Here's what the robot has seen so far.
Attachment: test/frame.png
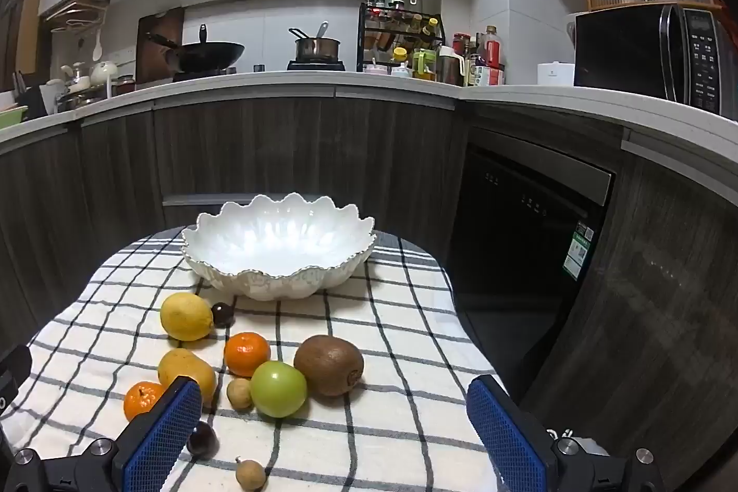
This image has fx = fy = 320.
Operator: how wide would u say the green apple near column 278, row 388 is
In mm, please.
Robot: 49 millimetres
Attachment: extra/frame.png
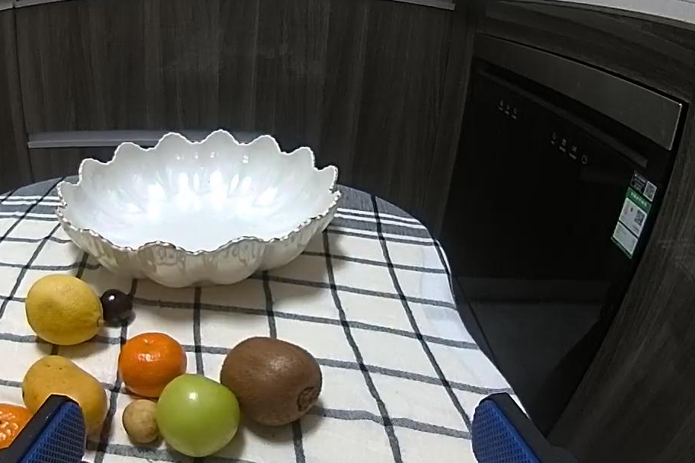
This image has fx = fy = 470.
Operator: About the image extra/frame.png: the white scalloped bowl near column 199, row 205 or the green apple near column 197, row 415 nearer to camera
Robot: I'd say the green apple.
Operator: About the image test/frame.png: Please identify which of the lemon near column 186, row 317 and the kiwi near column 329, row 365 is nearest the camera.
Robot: The kiwi is nearer the lens.
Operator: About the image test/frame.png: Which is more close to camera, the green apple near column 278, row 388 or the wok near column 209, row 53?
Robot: The green apple is nearer.
